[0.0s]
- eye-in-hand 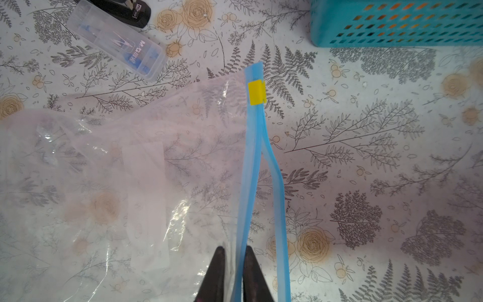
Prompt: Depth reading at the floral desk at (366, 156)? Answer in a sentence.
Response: The floral desk at (366, 156) sits about 20.6 cm away.

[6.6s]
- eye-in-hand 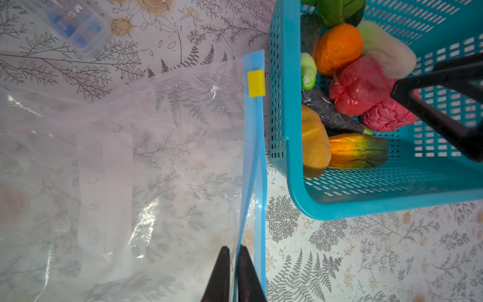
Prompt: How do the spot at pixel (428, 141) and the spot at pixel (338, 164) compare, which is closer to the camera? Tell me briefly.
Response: The spot at pixel (338, 164), it seems.

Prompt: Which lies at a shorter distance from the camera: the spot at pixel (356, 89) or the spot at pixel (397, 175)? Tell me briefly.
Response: The spot at pixel (356, 89), I think.

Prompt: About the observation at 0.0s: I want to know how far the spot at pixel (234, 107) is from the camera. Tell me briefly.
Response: About 21.5 cm from the camera.

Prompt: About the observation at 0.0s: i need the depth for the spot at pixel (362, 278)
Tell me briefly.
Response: 19.8 cm, roughly.

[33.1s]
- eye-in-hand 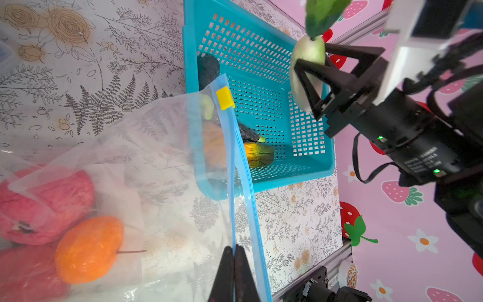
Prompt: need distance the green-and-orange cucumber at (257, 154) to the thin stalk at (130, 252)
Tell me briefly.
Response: About 24.8 cm.

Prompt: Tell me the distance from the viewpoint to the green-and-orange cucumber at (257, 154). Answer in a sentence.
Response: The depth is 33.9 cm.

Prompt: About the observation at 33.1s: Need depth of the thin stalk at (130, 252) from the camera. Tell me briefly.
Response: Depth: 22.2 cm.

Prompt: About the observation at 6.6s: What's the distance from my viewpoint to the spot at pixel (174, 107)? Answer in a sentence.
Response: That's 20.9 cm.

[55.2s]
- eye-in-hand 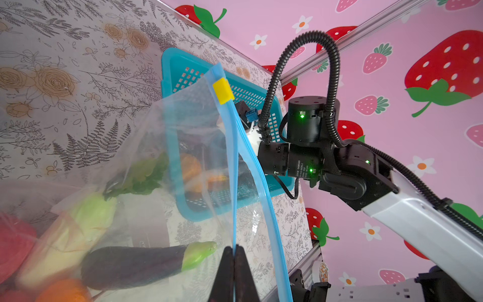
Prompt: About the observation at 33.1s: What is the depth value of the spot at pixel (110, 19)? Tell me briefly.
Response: 24.9 cm from the camera.

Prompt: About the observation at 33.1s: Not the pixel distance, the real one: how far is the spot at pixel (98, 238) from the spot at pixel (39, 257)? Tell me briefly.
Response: 5.2 cm or so.

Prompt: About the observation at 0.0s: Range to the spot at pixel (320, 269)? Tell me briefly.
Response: Roughly 20.1 cm.

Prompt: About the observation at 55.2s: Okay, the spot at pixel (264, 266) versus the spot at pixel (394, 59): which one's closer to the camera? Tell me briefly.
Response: The spot at pixel (264, 266), by the look of it.

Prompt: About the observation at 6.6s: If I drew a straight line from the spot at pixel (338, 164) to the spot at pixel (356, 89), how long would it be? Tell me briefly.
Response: Approximately 9.0 cm.

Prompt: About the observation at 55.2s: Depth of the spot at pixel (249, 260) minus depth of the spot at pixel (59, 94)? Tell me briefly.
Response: 19.5 cm behind.

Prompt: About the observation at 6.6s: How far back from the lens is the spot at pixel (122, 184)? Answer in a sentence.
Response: It's 19.3 cm away.

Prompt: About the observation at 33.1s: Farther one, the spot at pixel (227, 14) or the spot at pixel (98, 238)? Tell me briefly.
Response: Probably the spot at pixel (227, 14).

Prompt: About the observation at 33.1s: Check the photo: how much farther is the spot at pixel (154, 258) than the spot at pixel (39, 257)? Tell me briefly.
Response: Roughly 7.5 cm farther from the camera.

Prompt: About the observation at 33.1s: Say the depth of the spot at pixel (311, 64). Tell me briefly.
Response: 21.7 cm.

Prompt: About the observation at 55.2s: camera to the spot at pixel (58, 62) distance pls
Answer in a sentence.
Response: That's 25.5 cm.

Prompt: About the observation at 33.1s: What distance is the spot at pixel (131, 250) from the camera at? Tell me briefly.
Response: Estimated at 22.3 cm.

